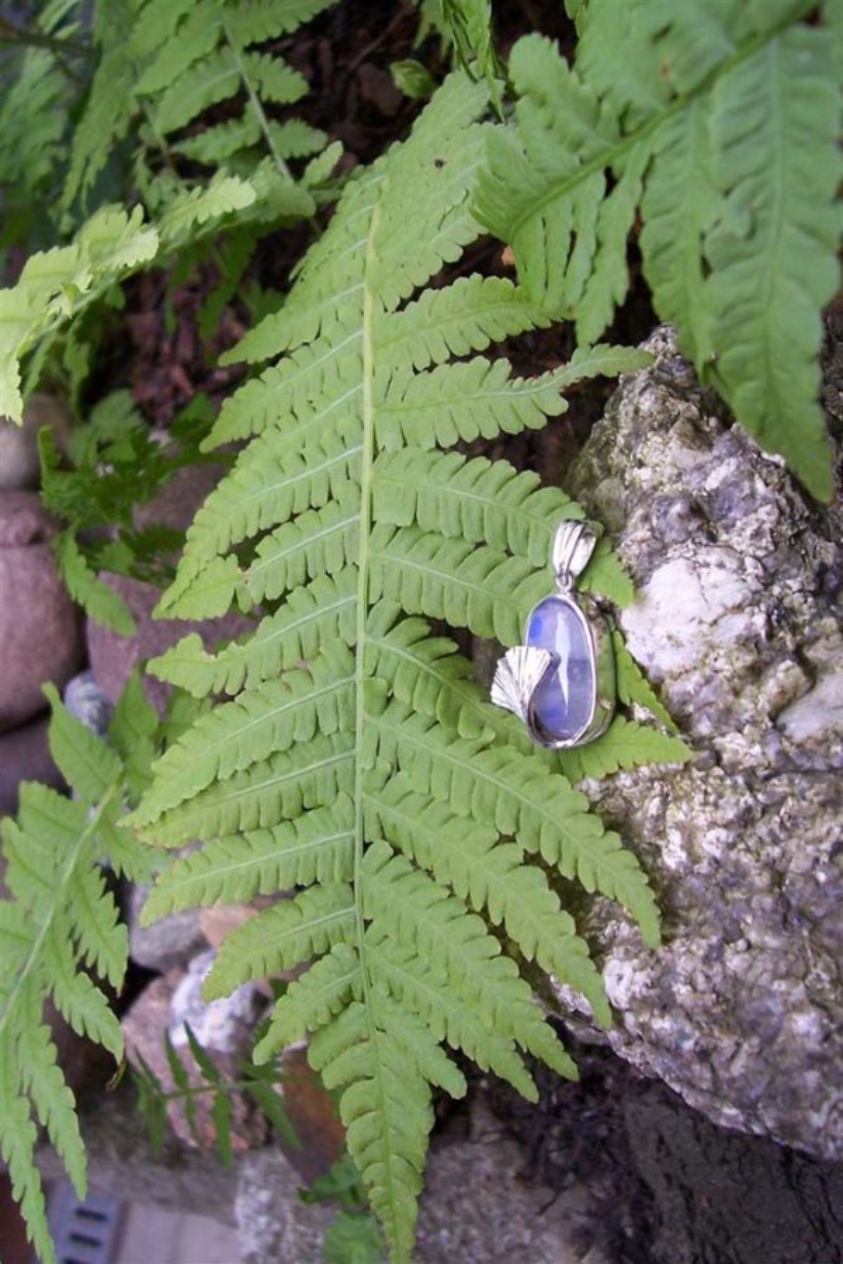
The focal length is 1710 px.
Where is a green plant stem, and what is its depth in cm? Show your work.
Position in the image: (256, 106)
Opposite edges: (224, 23), (290, 180)
Size in the image = sqrt((290 - 224)^2 + (180 - 23)^2) = 170 px
Real size: about 3.6 cm
Distance = focal length * real size / size in the image = 1710 * 3.6 / 170 = 36.2 cm
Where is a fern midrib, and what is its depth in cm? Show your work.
Position in the image: (360, 648)
Opposite edges: (374, 205), (395, 1202)
Size in the image = sqrt((395 - 374)^2 + (1202 - 205)^2) = 997 px
Real size: about 17.4 cm
Distance = focal length * real size / size in the image = 1710 * 17.4 / 997 = 29.8 cm
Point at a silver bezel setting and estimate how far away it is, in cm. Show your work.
Position in the image: (541, 660)
Opposite edges: (547, 747), (580, 523)
Size in the image = sqrt((580 - 547)^2 + (747 - 523)^2) = 226 px
Real size: about 3.7 cm
Distance = focal length * real size / size in the image = 1710 * 3.7 / 226 = 28.0 cm
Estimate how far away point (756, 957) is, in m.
0.264
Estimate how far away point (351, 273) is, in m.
0.312
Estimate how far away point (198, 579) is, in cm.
31.2
